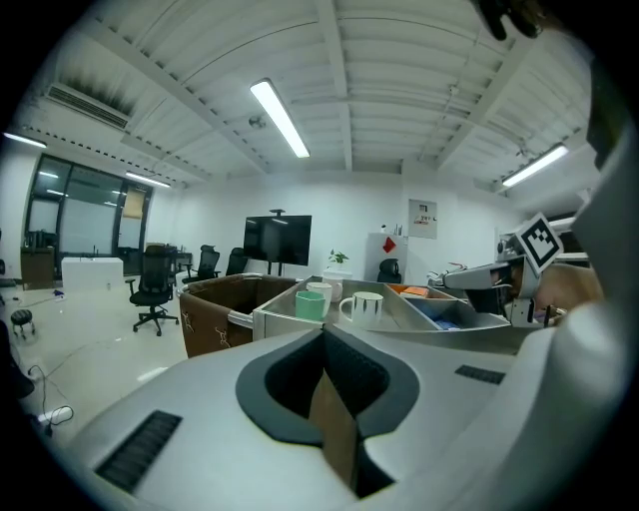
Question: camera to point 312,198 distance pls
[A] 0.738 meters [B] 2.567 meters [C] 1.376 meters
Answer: [B] 2.567 meters

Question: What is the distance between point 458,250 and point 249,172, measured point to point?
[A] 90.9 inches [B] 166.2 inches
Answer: [B] 166.2 inches

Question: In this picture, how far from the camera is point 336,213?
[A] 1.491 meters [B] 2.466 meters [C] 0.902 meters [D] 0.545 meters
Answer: [B] 2.466 meters

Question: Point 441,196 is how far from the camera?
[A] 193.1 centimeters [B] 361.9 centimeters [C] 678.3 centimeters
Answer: [A] 193.1 centimeters

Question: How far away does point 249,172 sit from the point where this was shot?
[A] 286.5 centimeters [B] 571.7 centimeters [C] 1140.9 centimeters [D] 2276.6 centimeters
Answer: [A] 286.5 centimeters

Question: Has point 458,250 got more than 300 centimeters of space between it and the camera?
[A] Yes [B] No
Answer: [B] No

